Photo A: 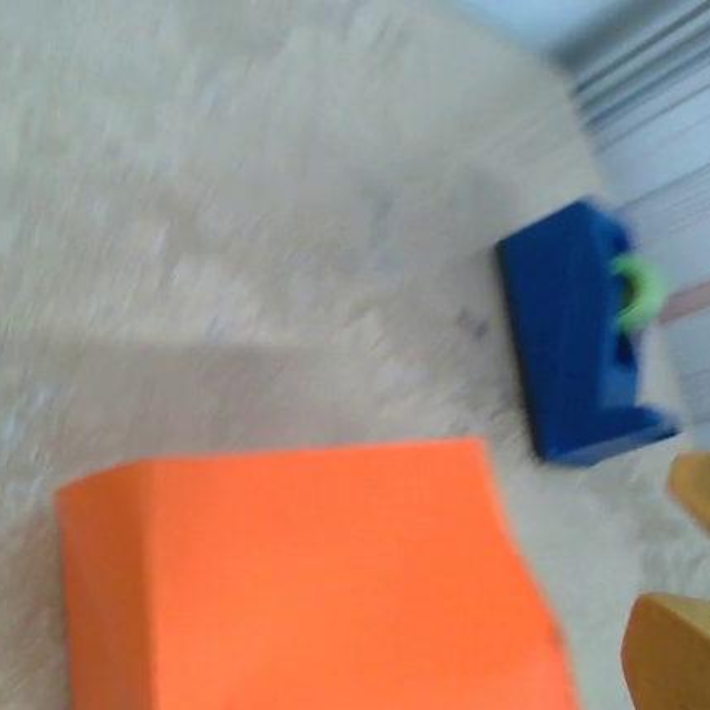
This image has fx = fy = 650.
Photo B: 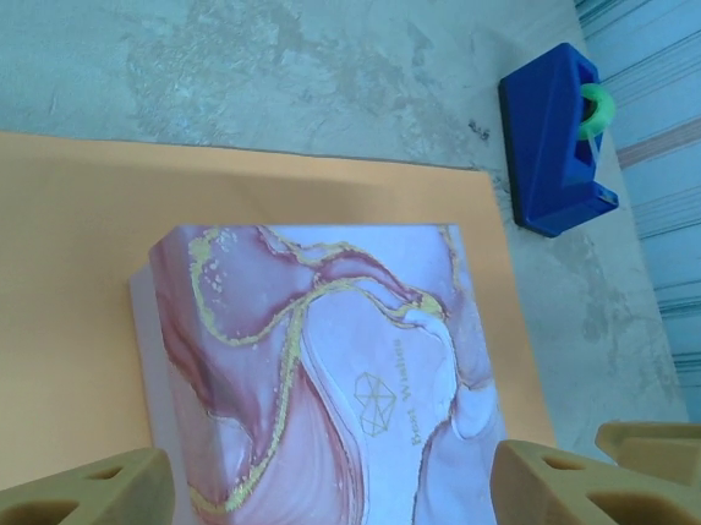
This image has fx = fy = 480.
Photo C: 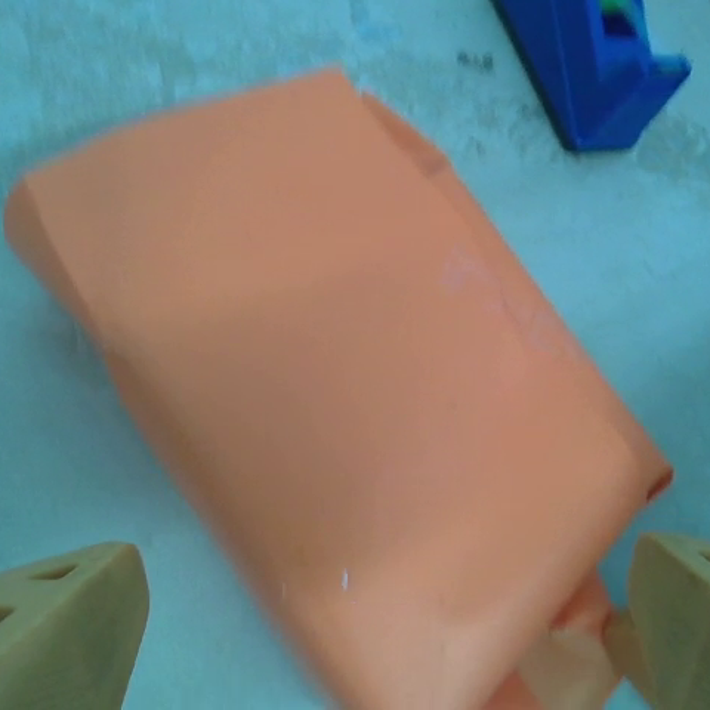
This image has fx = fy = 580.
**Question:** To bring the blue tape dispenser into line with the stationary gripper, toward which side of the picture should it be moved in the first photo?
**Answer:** left

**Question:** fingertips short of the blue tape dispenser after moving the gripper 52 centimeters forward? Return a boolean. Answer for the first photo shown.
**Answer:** false

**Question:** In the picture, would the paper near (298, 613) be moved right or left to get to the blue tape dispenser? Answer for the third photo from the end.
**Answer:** right

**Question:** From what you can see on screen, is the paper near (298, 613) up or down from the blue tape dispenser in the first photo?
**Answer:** down

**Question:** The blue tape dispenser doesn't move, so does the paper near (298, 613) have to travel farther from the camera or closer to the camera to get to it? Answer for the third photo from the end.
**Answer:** farther

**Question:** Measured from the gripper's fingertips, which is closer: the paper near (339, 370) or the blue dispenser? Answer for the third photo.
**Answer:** the paper

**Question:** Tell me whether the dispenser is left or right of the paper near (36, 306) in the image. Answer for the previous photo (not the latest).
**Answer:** right

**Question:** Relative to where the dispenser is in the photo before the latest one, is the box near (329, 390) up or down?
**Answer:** down

